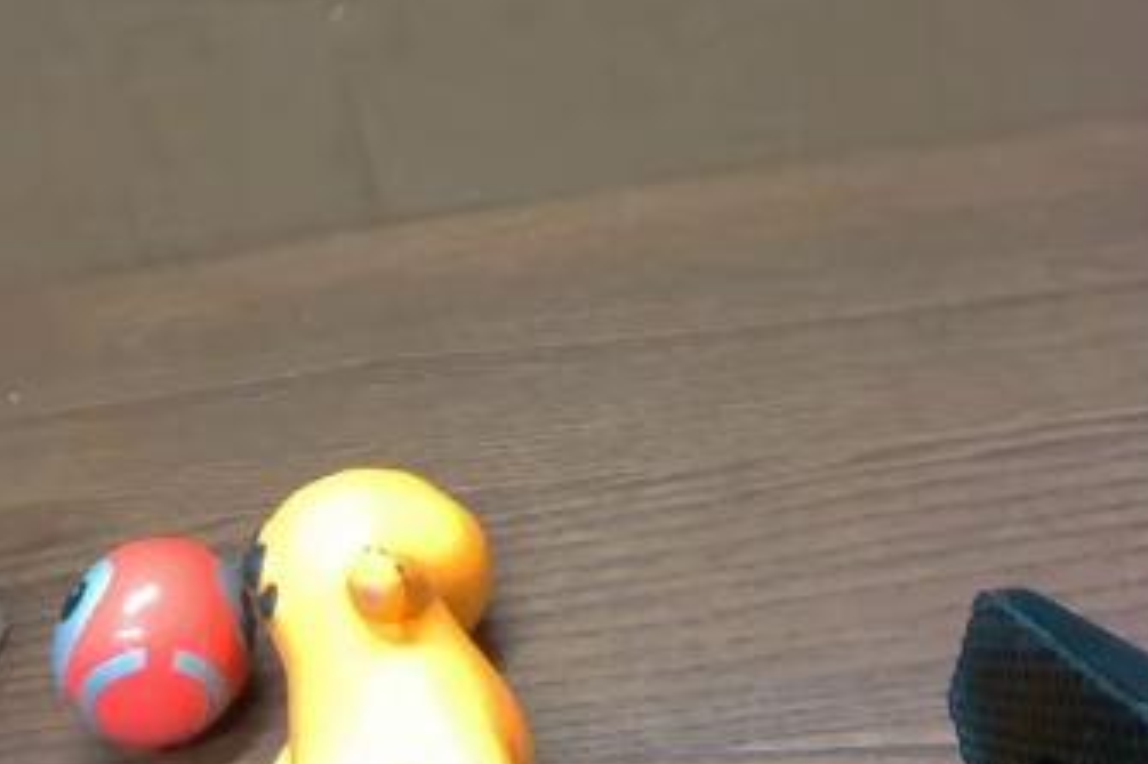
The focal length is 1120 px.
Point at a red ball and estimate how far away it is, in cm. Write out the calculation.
Position in the image: (155, 632)
Edges: (154, 539), (154, 745)
Size in pixels = 745 - 539 = 206 px
Actual size: about 5.7 cm
Depth = focal length * actual size / size in pixels = 1120 * 5.7 / 206 = 31.0 cm
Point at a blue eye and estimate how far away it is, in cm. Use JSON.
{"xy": [94, 580], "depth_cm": 32.2}
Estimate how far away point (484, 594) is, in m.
0.33
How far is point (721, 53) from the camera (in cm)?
58.9
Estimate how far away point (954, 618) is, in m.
0.32
